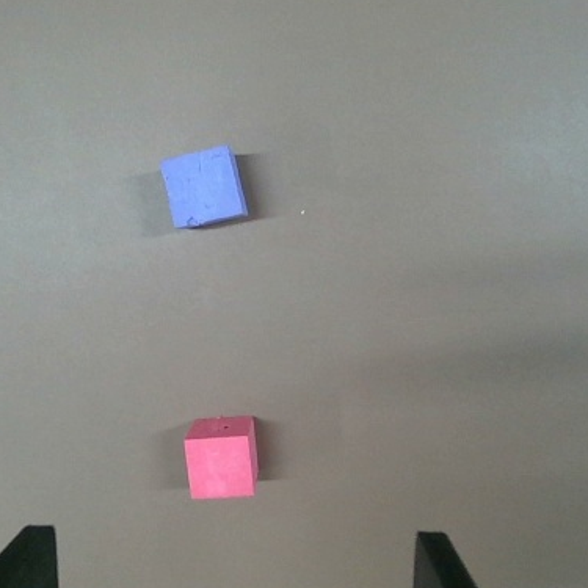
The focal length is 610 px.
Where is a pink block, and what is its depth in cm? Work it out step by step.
Position in the image: (223, 466)
Endpoints: (218, 417), (224, 497)
Span in pixels = √((224 − 218)² + (497 − 417)²) = 80 px
Physical span ≈ 7.7 cm
Depth = focal length × physical span ÷ span in pixels = 610 × 7.7 ÷ 80 = 58.7 cm
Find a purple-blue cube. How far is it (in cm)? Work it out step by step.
Position in the image: (201, 179)
Endpoints: (195, 152), (211, 222)
Span in pixels = √((211 − 195)² + (222 − 152)²) = 72 px
Physical span ≈ 6.0 cm
Depth = focal length × physical span ÷ span in pixels = 610 × 6.0 ÷ 72 = 50.8 cm
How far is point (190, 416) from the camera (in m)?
0.613
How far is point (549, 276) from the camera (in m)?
0.578
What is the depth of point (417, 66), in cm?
54.9
